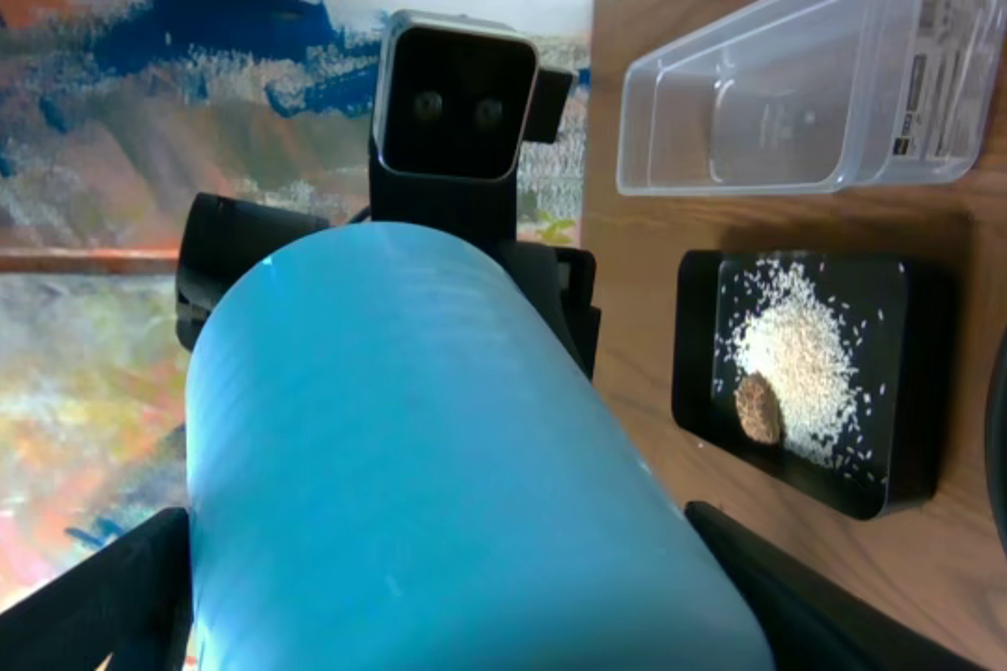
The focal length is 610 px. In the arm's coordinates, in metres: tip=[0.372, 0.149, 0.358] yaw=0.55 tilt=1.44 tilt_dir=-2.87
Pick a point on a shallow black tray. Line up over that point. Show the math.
Shallow black tray: pixel (903, 332)
Going straight down, the gripper lands: right of the image
Offset right in the image: about -0.242 m
Offset up in the image: about -0.006 m
Image right, in the arm's axes = (cos(yaw), sin(yaw)) = (cos(0.55), sin(0.55)) = (0.853, 0.523)
Image up, in the arm's axes = (-sin(yaw), cos(yaw)) = (-0.523, 0.853)
Move = offset right * image right + offset up * image up = -0.242 * (0.853, 0.523) + (-0.006) * (-0.523, 0.853) = (-0.203, -0.132) m
Goal = tip + move = (0.372, 0.149) + (-0.203, -0.132) = (0.169, 0.017) m
Length of the move = sqrt((-0.203)^2 + (-0.132)^2) = 0.242 m
Lined up before moving (within 0.02 m)? 0.242 >= 0.02, so no
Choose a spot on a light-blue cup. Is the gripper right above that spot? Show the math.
Light-blue cup: pixel (439, 524)
Going straight down, the gripper lands: right of the image
Offset right in the image: about 0.030 m, ignoring height (the point only appears left of the landing spot because of the viewpoint)
Offset up in the image: about 0.020 m
Image right, in the arm's axes = (cos(yaw), sin(yaw)) = (cos(0.55), sin(0.55)) = (0.853, 0.523)
Image up, in the arm's axes = (-sin(yaw), cos(yaw)) = (-0.523, 0.853)
Move = offset right * image right + offset up * image up = 0.030 * (0.853, 0.523) + 0.020 * (-0.523, 0.853) = (0.015, 0.033) m
Goal = tip + move = (0.372, 0.149) + (0.015, 0.033) = (0.387, 0.182) m
Length of the move = sqrt(0.015^2 + 0.033^2) = 0.036 m
Lined up (within 0.02 m)? 0.036 >= 0.02, so no
